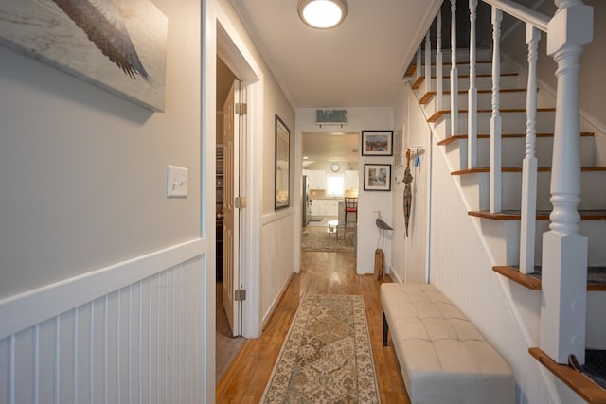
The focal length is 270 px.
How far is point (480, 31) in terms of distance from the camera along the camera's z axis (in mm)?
3170

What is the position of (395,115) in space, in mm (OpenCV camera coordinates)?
(1304, -1217, 3871)

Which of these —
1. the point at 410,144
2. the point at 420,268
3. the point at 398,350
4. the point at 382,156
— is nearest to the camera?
the point at 398,350

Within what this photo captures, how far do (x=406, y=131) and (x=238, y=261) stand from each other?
2363mm

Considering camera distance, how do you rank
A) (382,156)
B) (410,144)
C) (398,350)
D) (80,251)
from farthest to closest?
(382,156) > (410,144) > (398,350) > (80,251)

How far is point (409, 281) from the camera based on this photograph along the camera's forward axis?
293 centimetres

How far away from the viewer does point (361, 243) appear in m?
4.09

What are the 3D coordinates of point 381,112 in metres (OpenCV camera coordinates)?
(1.14, -1.31, 3.99)

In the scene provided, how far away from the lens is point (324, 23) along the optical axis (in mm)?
1852

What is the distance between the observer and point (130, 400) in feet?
2.88

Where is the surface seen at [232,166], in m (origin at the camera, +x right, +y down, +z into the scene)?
(-0.60, -0.30, 2.32)

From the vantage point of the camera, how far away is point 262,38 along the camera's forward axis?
2.18 m

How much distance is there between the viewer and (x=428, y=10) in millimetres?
1852

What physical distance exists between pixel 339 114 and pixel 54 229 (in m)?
3.84

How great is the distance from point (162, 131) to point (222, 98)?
9.58 feet

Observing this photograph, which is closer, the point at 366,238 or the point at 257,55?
the point at 257,55

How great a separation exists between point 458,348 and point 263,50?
248cm

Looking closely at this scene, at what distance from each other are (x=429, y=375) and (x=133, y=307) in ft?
3.85

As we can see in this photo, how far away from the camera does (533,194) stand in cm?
110

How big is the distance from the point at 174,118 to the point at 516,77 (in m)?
2.84

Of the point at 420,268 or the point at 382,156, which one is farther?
the point at 382,156

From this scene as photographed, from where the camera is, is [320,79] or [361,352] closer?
[361,352]

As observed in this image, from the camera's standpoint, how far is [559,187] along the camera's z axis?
0.92 metres
